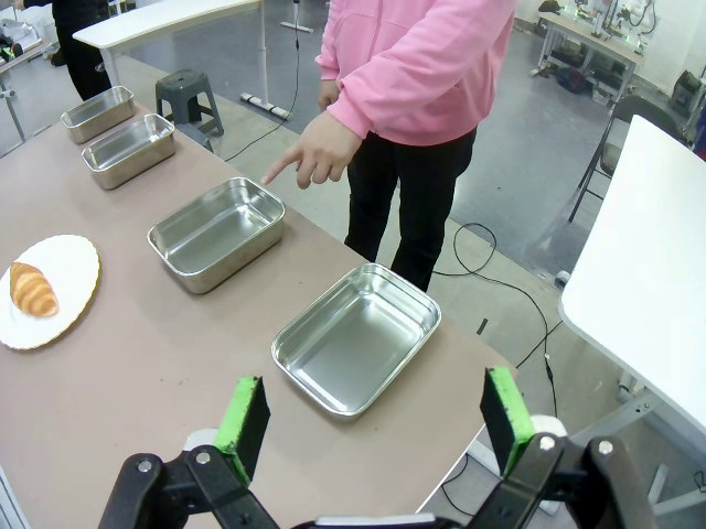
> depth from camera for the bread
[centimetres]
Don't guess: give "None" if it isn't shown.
The camera is 45.6 cm from the bread.
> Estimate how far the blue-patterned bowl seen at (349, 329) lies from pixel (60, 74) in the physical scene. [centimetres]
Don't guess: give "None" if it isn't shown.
None
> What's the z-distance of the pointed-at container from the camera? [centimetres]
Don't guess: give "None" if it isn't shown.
That's 59.5 cm.
